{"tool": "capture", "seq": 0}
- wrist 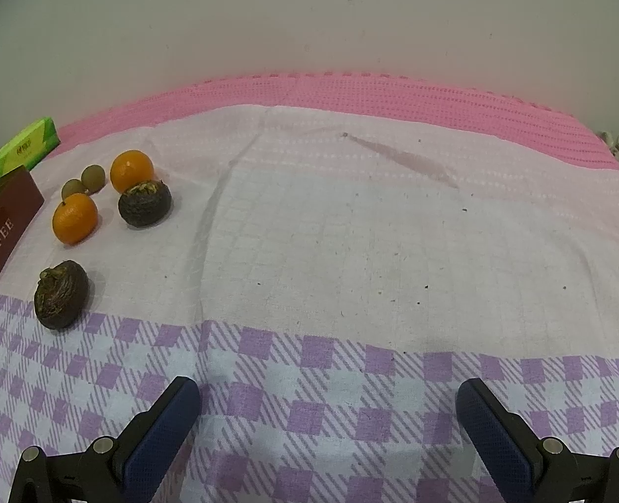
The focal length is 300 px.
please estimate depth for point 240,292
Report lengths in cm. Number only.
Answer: 12.9
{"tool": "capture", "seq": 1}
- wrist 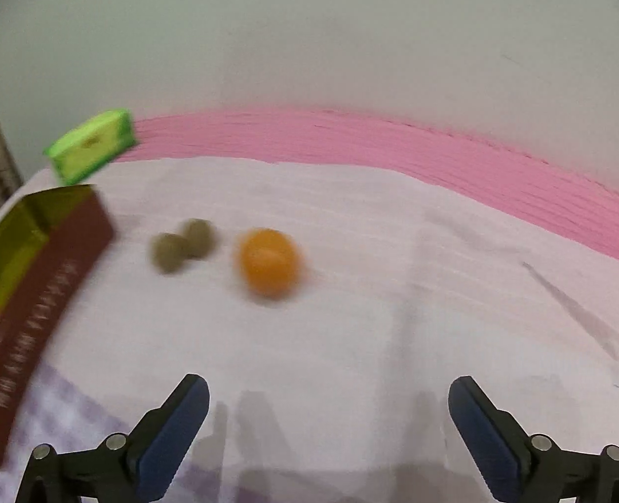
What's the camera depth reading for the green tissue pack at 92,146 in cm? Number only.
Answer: 32.2
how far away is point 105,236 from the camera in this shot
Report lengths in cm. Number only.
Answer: 20.4
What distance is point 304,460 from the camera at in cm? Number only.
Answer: 11.1
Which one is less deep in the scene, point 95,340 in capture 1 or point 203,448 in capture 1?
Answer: point 203,448 in capture 1
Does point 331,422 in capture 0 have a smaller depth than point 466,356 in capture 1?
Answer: Yes
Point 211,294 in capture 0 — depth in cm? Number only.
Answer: 12.7
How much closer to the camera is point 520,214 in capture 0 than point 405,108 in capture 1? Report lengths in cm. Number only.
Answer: 18.3
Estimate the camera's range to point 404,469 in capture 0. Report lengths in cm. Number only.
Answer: 8.1
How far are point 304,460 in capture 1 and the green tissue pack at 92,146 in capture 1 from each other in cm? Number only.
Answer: 43.5
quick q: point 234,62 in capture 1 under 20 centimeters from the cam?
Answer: No
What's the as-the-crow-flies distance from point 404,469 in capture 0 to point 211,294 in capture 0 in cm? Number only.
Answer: 10.5
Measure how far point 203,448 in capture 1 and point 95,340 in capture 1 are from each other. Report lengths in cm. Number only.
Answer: 10.5
